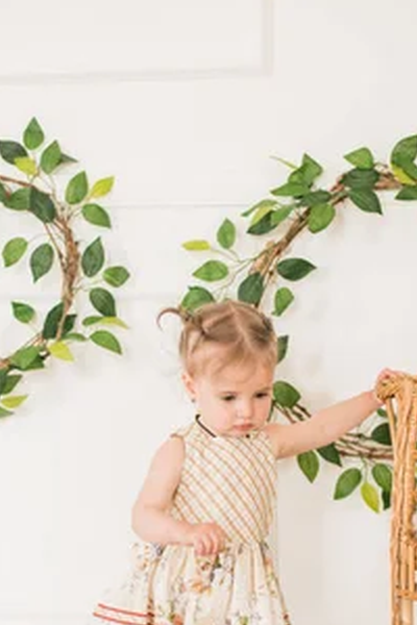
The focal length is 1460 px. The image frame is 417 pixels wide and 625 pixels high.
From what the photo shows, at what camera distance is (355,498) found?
2.93 metres

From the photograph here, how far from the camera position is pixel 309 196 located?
9.42 feet

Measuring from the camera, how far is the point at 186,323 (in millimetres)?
2573

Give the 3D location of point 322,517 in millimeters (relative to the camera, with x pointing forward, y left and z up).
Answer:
(2934, -230, -416)

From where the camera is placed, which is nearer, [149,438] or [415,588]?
[415,588]

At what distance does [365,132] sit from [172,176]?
0.40 meters

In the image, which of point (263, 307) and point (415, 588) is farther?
point (263, 307)

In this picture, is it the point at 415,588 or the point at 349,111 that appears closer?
the point at 415,588

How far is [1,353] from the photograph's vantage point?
305 centimetres

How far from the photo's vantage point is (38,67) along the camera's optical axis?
10.0 ft

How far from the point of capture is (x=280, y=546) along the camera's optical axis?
2943 millimetres

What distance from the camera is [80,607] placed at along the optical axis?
9.88 feet

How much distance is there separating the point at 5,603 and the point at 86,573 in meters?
0.19

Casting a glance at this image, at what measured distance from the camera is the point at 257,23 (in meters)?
2.98

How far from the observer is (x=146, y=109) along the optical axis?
3017 mm

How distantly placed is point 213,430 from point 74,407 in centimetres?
56

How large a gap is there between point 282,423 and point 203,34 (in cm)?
81

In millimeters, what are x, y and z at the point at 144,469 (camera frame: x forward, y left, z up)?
(2993, 131, -324)

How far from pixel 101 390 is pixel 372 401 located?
64 centimetres

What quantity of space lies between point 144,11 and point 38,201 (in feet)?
1.45

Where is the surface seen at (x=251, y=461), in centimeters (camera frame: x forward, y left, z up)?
(255, -7, -26)
